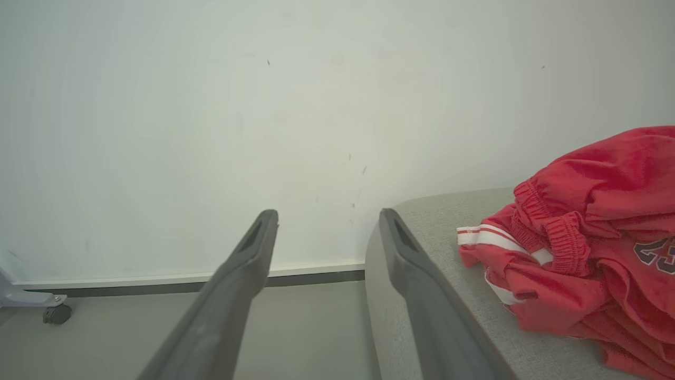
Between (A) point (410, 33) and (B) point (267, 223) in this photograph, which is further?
(A) point (410, 33)

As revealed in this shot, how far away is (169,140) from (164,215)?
207 mm

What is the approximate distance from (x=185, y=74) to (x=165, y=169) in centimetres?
22.5

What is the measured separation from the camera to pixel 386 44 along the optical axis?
18.92 inches

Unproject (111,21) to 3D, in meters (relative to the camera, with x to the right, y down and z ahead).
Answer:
(-0.427, -0.358, 0.462)

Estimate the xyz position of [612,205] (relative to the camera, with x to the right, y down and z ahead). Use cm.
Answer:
(19.9, -0.3, 17.4)

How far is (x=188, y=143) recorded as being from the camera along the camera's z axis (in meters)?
0.575

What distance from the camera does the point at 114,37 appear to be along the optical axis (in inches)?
18.70

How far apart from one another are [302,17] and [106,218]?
69.8 cm

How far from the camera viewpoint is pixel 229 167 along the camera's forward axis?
0.601 m

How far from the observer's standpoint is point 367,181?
0.615 metres

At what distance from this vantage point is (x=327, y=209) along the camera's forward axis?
2.139 feet

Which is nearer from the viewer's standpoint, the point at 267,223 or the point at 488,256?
the point at 267,223

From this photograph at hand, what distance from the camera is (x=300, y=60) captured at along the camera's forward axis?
498 mm

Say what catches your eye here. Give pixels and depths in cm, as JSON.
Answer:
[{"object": "seat", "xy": [442, 210], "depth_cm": 42.1}, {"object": "clothing", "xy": [590, 248], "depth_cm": 18.0}]

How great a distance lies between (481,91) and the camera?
1.687 ft

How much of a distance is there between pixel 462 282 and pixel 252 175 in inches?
19.58

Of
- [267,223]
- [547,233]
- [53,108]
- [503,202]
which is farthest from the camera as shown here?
[53,108]
